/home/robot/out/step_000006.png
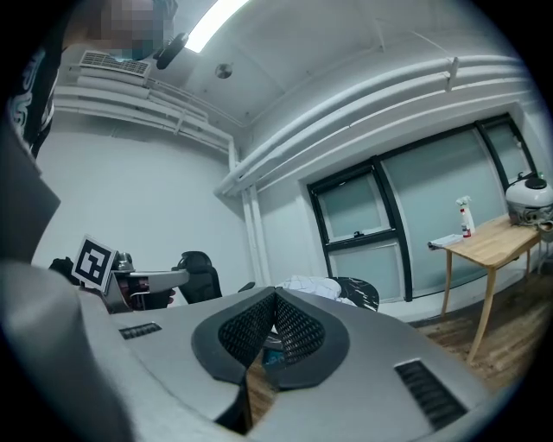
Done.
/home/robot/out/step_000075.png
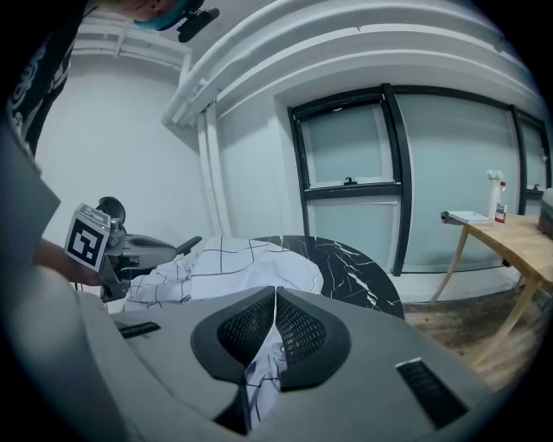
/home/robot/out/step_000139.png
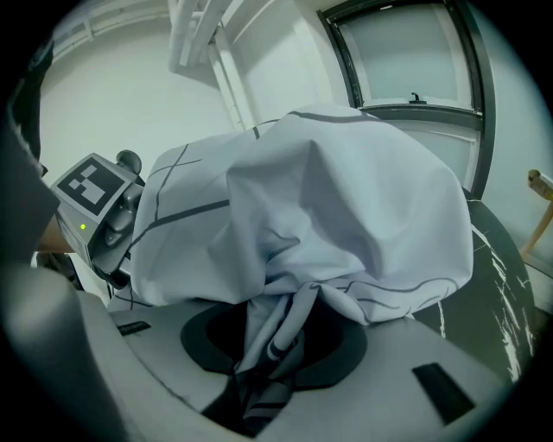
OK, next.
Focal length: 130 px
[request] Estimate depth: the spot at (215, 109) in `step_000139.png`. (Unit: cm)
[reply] Seen from the camera, the spot at (215, 109) in `step_000139.png` lies at a depth of 102 centimeters.
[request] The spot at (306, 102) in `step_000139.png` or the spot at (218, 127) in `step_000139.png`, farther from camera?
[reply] Of the spot at (306, 102) in `step_000139.png` and the spot at (218, 127) in `step_000139.png`, the camera is farther from the spot at (218, 127) in `step_000139.png`.
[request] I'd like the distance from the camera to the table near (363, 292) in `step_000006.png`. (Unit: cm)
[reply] The estimated depth of the table near (363, 292) in `step_000006.png` from the camera is 56 centimeters.
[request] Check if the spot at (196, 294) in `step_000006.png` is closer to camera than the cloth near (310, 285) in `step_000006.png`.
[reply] no
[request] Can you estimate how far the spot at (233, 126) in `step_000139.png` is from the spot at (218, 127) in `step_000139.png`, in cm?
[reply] The spot at (233, 126) in `step_000139.png` lies at a distance from the spot at (218, 127) in `step_000139.png` of about 15 centimeters.
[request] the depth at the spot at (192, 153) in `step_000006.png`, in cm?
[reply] The distance between the lens and the spot at (192, 153) in `step_000006.png` is 164 centimeters.
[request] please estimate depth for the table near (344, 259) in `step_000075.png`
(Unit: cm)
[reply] The table near (344, 259) in `step_000075.png` has a depth from the camera of 40 centimeters.
